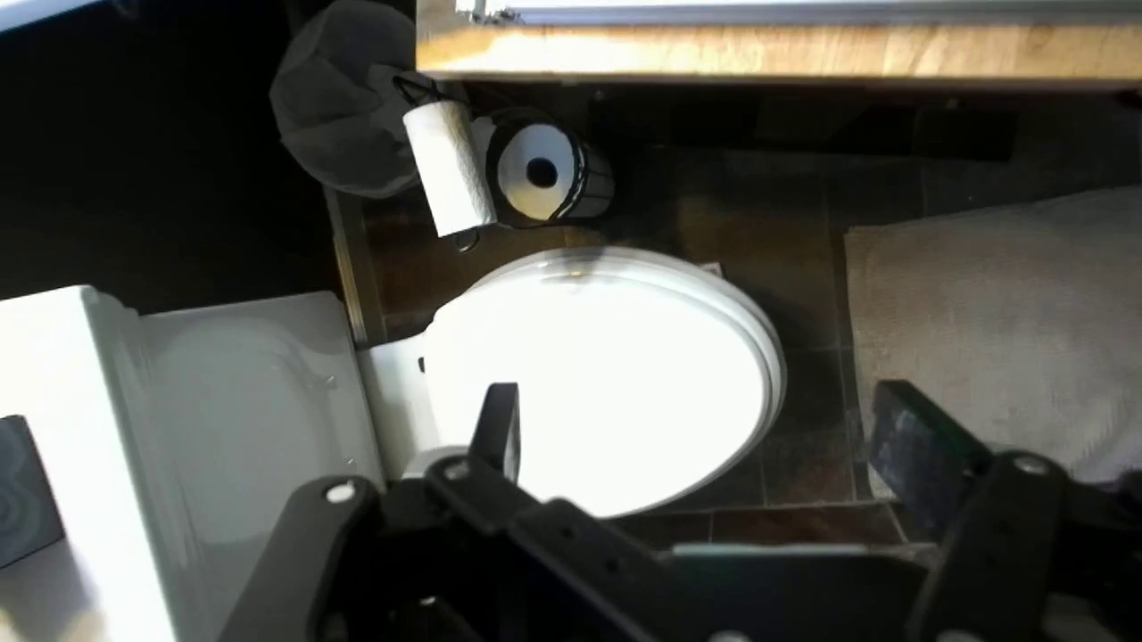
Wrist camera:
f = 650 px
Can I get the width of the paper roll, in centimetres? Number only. 5.7
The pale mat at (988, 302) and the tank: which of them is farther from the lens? pale mat
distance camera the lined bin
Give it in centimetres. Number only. 108.3
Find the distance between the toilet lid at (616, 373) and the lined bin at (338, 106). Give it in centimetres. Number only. 66.7
